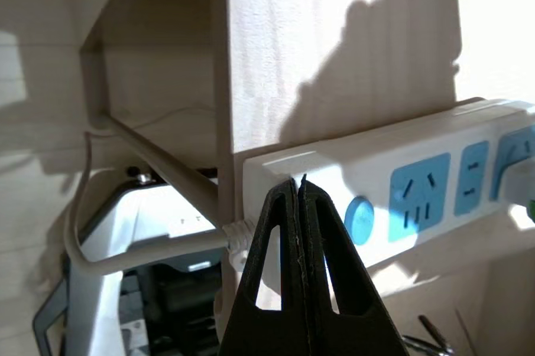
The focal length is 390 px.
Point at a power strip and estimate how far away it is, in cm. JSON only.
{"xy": [410, 174], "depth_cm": 15.6}
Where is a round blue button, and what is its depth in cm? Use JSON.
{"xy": [360, 211], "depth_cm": 14.6}
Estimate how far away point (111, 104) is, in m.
0.829
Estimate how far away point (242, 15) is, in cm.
14.1
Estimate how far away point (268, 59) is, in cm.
15.0
